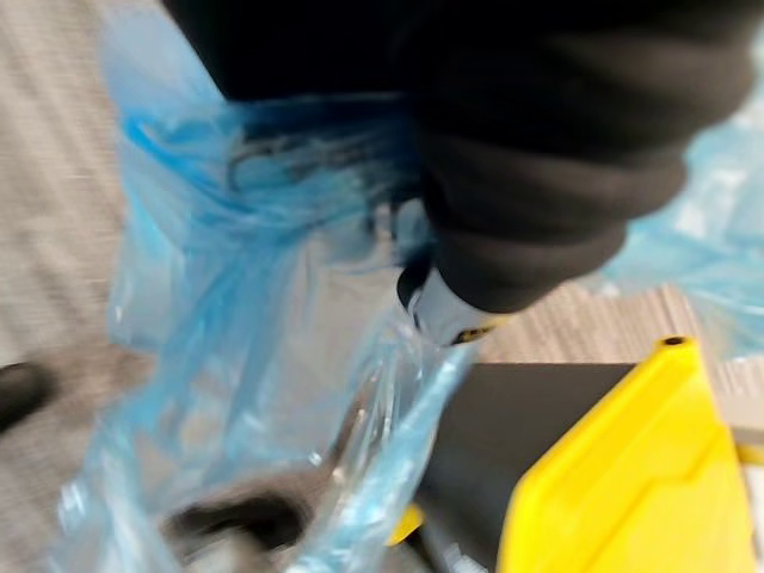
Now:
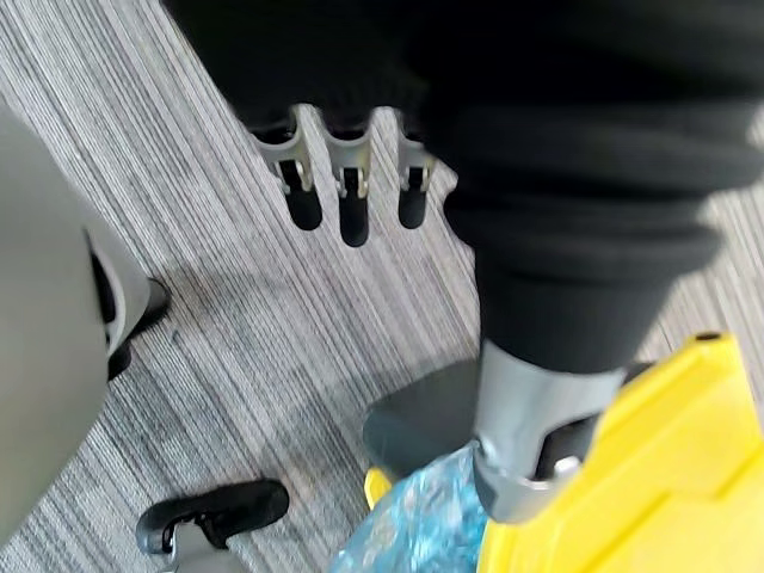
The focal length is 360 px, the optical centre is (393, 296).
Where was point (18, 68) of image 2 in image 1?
out of view
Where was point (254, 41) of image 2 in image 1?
on the gripper
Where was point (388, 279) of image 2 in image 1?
hidden
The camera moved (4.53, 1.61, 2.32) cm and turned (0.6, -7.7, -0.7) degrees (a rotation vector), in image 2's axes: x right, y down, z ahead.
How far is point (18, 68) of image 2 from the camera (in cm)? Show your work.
In image 1: out of view, so can't triangulate
Depth ≈ 45.6 cm
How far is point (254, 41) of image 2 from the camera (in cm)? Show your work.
In image 1: it moves with the camera, so can't triangulate
Depth ≈ 6.2 cm
